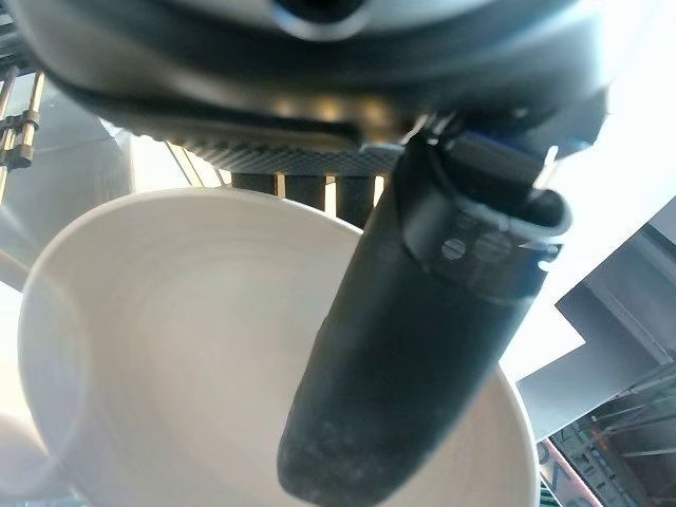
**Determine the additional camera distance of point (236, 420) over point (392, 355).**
9.1cm.

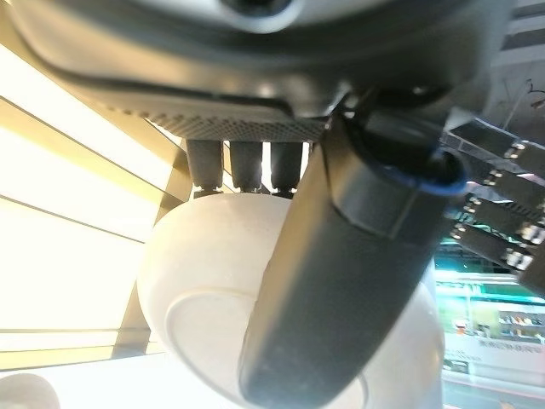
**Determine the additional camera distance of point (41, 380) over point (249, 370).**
20.1cm.

